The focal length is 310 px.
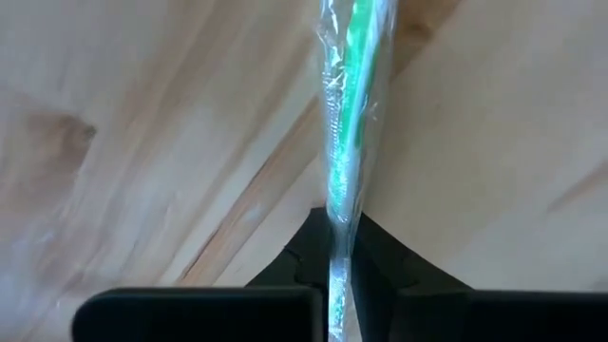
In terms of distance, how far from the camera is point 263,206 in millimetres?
100

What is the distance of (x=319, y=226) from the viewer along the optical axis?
0.088m

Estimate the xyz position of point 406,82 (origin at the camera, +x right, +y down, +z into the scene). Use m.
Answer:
(0.028, -0.025, 0.085)

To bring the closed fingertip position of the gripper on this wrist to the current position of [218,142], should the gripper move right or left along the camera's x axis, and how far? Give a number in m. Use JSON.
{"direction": "left", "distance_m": 0.035}

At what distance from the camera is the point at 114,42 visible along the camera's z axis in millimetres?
70

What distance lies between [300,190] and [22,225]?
83mm

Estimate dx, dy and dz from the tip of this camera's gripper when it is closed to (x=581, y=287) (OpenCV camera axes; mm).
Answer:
(132, 40, 48)

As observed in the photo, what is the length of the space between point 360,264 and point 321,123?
4.0 cm

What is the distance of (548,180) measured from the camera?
0.114m

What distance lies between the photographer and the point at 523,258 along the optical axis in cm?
13.7

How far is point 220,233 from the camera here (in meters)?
0.103

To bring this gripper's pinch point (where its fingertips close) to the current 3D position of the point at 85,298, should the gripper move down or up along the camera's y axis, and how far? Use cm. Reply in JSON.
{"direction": "down", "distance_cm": 2.6}

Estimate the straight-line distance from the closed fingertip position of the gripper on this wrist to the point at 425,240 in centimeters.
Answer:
3.9

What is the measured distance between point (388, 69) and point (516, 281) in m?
0.128

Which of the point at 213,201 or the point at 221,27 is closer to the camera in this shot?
the point at 221,27

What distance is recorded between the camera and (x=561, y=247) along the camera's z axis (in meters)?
0.137

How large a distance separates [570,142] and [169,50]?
130 mm

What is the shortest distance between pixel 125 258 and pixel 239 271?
0.126ft

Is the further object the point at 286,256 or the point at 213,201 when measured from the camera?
the point at 213,201

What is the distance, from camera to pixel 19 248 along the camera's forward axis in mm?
94

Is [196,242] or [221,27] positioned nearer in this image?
[221,27]

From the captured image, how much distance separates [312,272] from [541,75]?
89 mm

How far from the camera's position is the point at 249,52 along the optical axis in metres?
0.075

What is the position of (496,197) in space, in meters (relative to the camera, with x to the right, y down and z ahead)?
(0.071, 0.009, 0.114)

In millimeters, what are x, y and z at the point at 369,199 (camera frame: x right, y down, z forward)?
(22, 9, 105)
